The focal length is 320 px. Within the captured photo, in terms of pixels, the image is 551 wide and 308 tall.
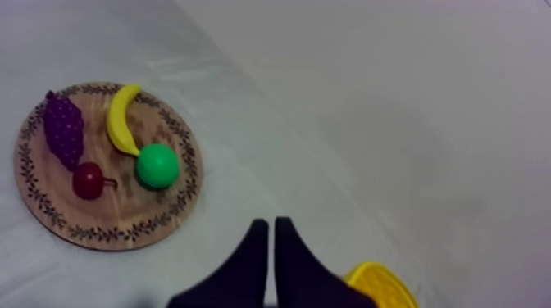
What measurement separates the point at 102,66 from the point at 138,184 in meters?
0.28

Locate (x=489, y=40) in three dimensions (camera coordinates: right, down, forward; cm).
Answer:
(39.2, -22.0, 48.8)

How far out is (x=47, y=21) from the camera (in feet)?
1.74

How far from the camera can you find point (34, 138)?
383mm

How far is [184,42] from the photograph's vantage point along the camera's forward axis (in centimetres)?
73.5

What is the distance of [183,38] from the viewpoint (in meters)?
0.74

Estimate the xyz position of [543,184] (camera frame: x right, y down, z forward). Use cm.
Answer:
(54.0, 6.2, 50.2)

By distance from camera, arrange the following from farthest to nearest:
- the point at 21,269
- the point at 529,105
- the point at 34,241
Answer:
the point at 529,105
the point at 34,241
the point at 21,269

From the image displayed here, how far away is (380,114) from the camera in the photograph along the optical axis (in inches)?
25.51

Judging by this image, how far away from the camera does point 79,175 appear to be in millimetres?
373

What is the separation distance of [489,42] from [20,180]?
0.82 metres

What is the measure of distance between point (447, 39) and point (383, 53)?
5.41 inches

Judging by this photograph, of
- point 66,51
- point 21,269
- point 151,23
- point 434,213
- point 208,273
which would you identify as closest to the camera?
point 21,269

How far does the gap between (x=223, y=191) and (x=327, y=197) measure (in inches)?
9.37

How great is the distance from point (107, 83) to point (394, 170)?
618 mm

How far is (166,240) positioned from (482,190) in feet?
2.00

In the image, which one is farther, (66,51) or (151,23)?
(151,23)

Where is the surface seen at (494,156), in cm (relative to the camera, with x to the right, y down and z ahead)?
(42.7, 0.2, 54.6)

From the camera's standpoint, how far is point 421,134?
616mm

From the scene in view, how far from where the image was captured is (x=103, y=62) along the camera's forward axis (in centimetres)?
56.0

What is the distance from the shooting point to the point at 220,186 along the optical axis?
0.55m

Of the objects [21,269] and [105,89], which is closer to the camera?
[21,269]

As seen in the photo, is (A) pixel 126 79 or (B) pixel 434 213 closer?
(A) pixel 126 79
